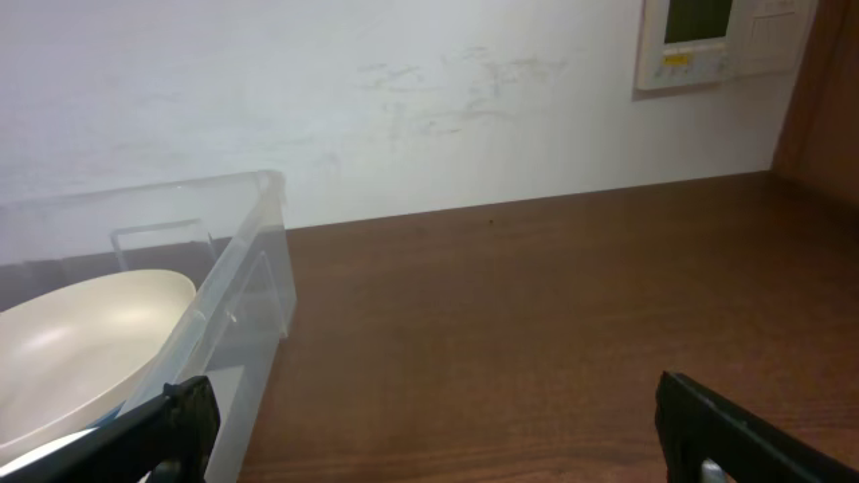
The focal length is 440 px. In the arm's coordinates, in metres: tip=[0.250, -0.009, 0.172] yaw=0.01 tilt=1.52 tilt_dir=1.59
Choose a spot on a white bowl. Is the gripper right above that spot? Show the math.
White bowl: pixel (85, 334)
Going straight down, the gripper lands: below the picture
Offset right in the picture ~ -0.318 m
Offset up in the picture ~ 0.226 m
Picture right, in the arm's axes = (cos(yaw), sin(yaw)) = (cos(0.01), sin(0.01)) = (1.000, 0.010)
Picture up, in the arm's axes = (-sin(yaw), cos(yaw)) = (-0.010, 1.000)
Move = offset right * picture right + offset up * picture up = -0.318 * (1.000, 0.010) + 0.226 * (-0.010, 1.000) = (-0.320, 0.223) m
New position = tip + move = (0.250, -0.009) + (-0.320, 0.223) = (-0.070, 0.214) m
Length of the move = sqrt((-0.320)**2 + 0.223**2) = 0.390 m
Lined up (within 0.02 m)? 0.390 >= 0.02, so no
